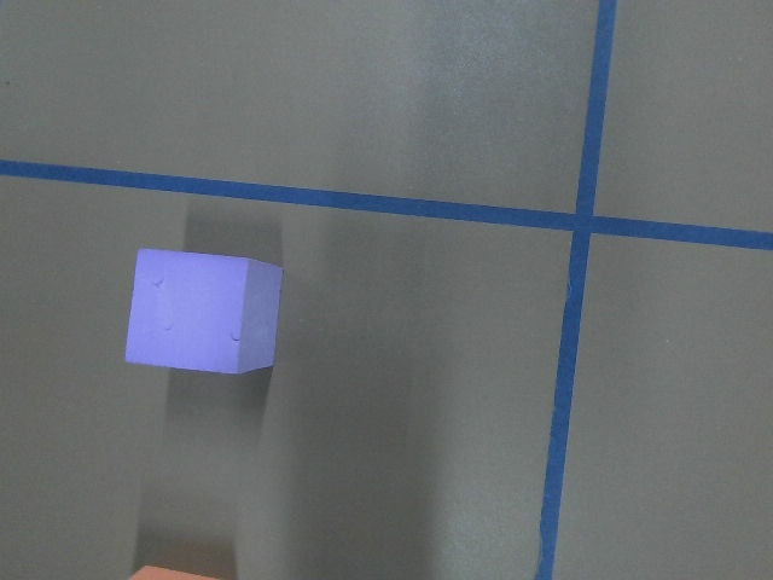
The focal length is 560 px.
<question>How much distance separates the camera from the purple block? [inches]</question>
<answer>Relative to the camera, the purple block sits at a depth of 11.3 inches.</answer>
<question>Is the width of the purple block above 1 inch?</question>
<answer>yes</answer>
